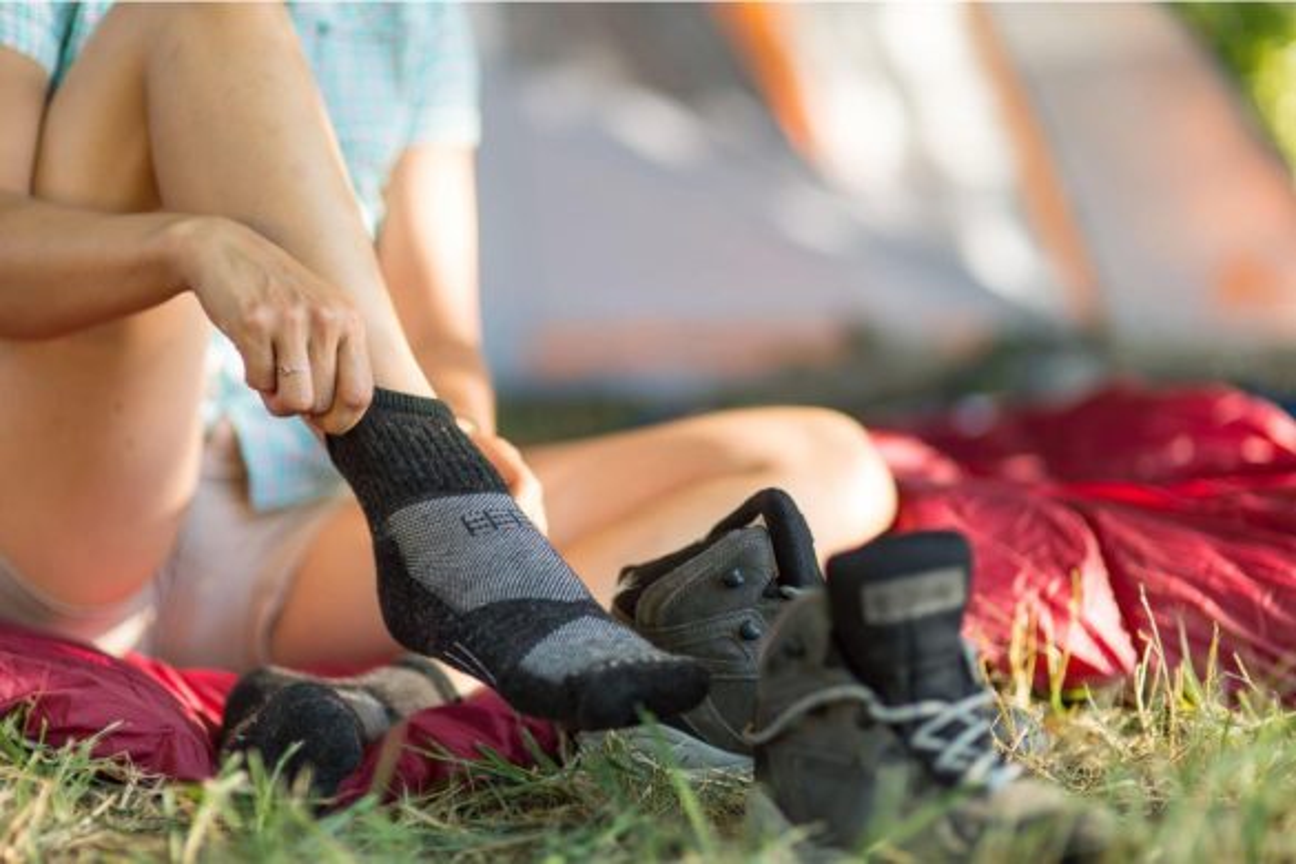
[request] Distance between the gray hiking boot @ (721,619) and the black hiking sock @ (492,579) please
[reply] 17 cm.
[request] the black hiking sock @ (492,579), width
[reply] 9 cm.
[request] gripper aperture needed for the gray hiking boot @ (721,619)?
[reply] 9 cm.
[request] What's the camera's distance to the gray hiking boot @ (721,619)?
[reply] 167 cm.
